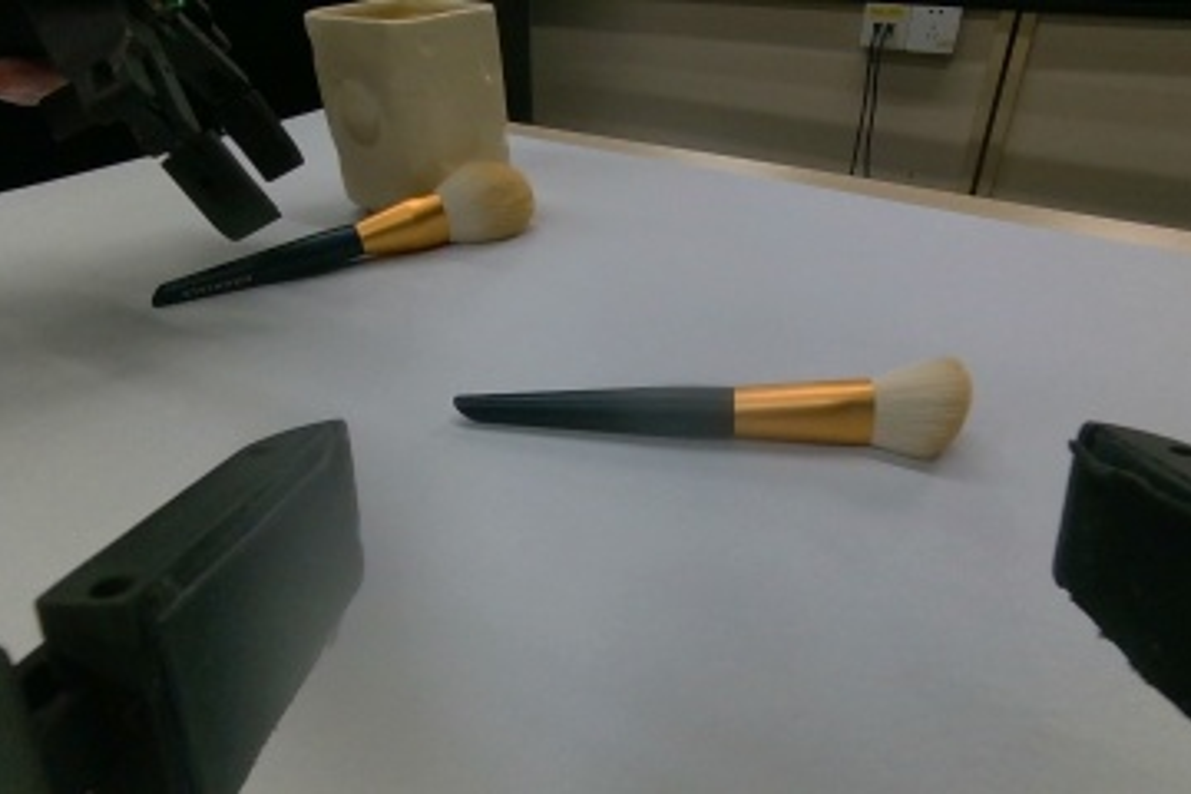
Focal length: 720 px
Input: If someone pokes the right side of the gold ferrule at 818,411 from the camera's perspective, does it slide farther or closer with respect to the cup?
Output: Closer
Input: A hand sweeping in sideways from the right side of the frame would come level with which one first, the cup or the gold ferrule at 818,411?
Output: The gold ferrule
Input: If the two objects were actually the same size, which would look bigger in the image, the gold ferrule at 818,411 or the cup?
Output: The gold ferrule
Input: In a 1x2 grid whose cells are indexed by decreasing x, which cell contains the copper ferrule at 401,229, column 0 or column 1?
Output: Column 1
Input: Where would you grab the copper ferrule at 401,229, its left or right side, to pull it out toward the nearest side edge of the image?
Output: Left
